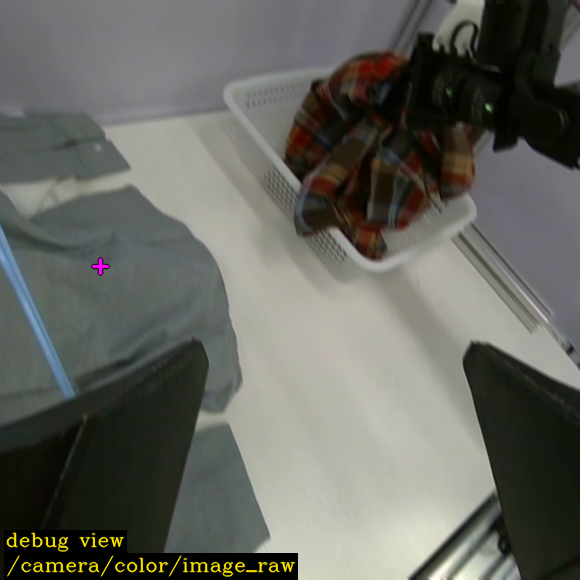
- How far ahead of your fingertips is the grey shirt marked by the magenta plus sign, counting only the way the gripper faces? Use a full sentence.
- Along the gripper's pointing direction, the grey shirt marked by the magenta plus sign lies ahead of the fingertips by 9.4 inches.
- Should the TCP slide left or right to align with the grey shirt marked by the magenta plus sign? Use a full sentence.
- With the gripper as reference, the grey shirt marked by the magenta plus sign sits to the left.
